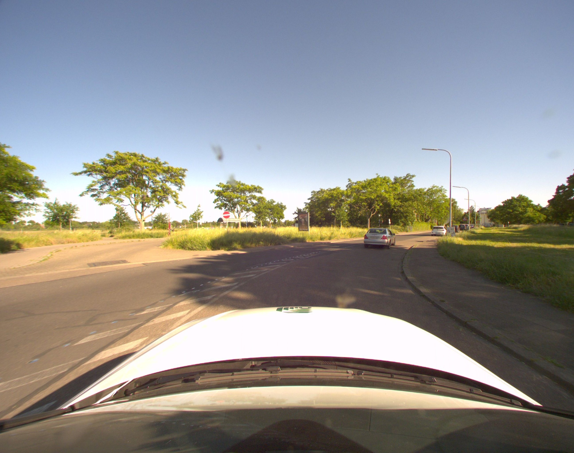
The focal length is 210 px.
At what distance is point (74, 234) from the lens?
22.6 metres

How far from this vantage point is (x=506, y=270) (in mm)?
5566

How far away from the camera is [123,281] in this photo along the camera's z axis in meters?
5.99

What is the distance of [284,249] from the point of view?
15.4 meters

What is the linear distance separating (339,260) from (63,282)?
937 cm

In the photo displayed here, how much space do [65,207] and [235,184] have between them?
4768 cm

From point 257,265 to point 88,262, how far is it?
7974 mm

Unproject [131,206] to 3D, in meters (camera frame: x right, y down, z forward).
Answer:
(-22.95, -2.71, 30.97)

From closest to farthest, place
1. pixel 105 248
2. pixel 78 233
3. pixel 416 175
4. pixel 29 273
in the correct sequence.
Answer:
pixel 29 273 → pixel 105 248 → pixel 78 233 → pixel 416 175

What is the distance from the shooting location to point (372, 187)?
138ft

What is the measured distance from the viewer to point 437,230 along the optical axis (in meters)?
30.6

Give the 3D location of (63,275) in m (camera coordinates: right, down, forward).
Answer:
(-7.62, 1.64, 7.17)

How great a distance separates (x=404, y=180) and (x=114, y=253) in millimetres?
52584

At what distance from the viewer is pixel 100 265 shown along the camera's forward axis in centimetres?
892

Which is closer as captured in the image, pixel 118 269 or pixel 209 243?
pixel 118 269

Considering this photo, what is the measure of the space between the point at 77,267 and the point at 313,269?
900 cm

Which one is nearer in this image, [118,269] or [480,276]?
[480,276]

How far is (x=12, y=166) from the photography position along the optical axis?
994cm

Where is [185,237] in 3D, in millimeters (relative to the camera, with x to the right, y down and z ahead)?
(-9021, 1044, 18403)

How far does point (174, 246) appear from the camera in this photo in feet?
56.4

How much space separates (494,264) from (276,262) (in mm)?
7076

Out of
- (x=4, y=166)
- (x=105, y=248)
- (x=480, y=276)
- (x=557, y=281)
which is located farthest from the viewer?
(x=105, y=248)

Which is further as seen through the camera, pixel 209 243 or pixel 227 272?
pixel 209 243
